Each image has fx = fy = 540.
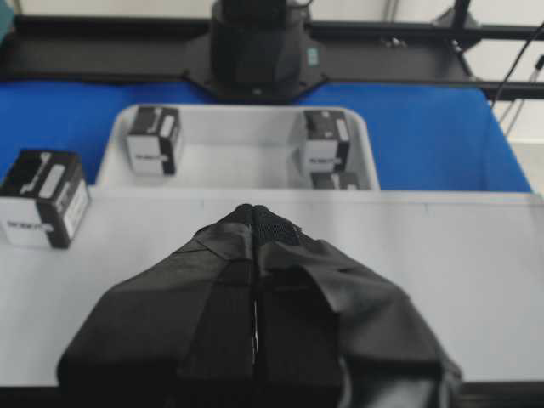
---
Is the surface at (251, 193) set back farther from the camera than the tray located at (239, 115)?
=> No
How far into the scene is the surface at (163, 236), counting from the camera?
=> I'd estimate 46.0 centimetres.
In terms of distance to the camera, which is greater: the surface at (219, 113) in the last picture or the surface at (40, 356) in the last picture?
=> My answer is the surface at (219, 113) in the last picture.
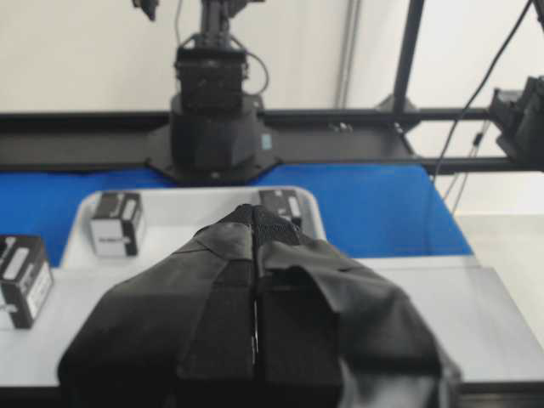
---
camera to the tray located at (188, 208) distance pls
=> Looks like 68.9 centimetres.
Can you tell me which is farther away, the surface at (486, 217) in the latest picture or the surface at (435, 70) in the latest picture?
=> The more distant is the surface at (486, 217) in the latest picture.
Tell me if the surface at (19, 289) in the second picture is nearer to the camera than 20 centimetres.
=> No
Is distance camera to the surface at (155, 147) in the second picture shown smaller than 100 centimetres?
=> Yes
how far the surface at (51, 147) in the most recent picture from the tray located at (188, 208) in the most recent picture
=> About 30.4 centimetres apart.
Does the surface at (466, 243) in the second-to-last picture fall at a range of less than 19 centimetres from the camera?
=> No
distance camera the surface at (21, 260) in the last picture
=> Roughly 44.4 centimetres.
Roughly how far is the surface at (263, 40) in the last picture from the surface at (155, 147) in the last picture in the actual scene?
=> I get 79.4 centimetres.
